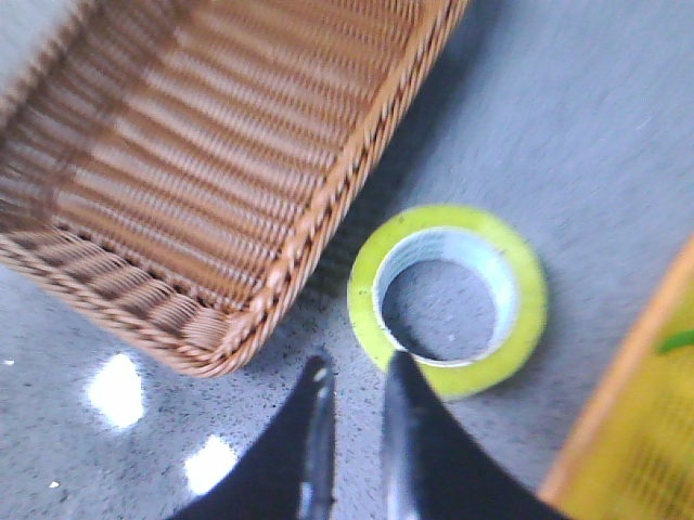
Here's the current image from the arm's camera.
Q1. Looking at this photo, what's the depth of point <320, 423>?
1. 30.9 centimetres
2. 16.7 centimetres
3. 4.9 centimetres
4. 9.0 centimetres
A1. 4

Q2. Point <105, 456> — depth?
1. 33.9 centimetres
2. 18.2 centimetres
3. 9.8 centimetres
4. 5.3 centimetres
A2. 1

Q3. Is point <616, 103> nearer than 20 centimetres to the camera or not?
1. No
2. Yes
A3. 1

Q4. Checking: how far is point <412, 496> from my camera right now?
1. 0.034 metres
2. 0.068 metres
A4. 2

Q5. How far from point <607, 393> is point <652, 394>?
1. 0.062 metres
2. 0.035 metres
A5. 1

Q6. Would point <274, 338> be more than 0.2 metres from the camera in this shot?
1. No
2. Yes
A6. 2

